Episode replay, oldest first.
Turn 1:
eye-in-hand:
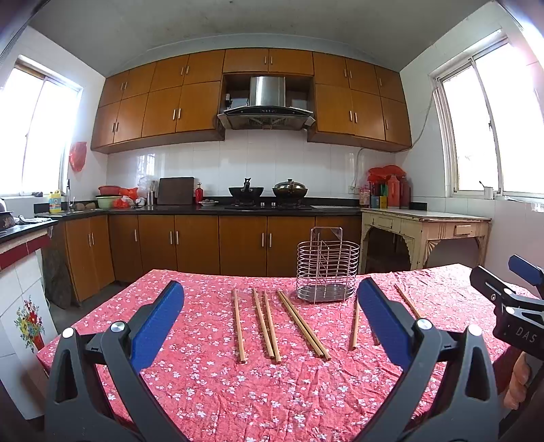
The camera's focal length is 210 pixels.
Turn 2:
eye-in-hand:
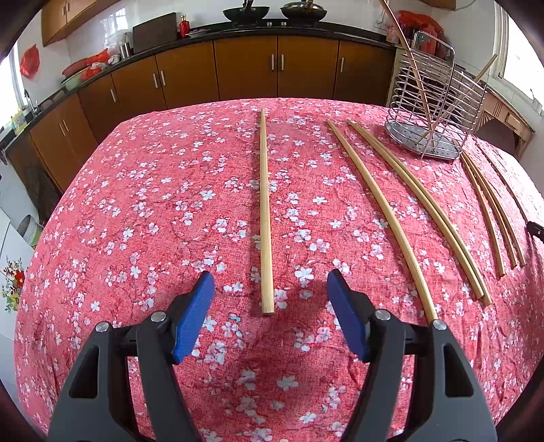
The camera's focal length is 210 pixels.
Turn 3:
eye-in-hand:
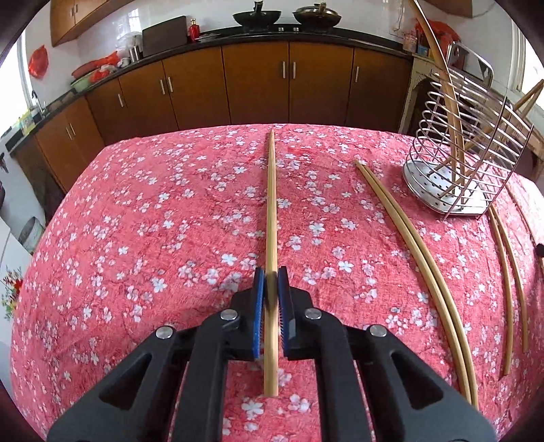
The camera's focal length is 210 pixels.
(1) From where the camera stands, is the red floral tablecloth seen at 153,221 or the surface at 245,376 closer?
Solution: the surface at 245,376
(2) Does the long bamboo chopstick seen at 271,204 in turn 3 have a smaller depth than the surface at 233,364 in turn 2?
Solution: no
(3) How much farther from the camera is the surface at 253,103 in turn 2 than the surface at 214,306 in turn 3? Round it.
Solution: 0.2 m
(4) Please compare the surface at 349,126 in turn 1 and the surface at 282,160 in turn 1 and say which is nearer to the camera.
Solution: the surface at 349,126 in turn 1
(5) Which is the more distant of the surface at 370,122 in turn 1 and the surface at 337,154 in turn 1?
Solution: the surface at 337,154 in turn 1
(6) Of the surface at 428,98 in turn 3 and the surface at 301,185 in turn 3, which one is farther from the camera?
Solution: the surface at 428,98 in turn 3
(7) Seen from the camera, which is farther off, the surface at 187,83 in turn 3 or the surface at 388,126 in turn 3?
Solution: the surface at 388,126 in turn 3
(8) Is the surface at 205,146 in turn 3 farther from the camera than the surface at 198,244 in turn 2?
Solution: yes
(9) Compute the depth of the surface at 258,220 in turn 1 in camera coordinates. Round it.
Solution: around 1.6 m
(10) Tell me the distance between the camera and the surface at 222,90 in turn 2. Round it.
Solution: around 1.1 m
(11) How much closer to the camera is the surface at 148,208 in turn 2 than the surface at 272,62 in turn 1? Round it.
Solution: 1.5 m
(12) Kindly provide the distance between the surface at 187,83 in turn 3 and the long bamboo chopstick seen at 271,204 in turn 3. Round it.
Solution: around 1.3 m
